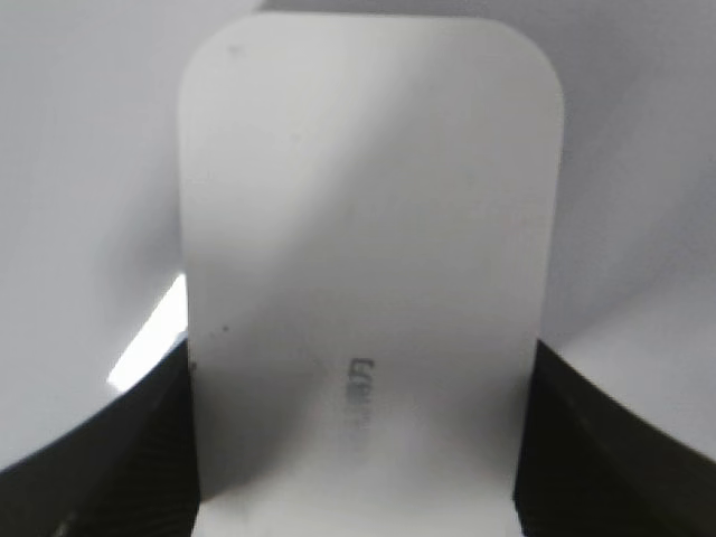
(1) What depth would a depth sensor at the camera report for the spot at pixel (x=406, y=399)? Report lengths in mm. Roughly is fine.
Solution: 104
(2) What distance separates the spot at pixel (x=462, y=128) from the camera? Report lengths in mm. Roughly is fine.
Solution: 91
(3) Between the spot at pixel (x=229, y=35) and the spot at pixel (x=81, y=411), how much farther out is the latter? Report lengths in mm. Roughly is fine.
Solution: 62
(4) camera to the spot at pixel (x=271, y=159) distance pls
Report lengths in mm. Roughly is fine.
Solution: 94
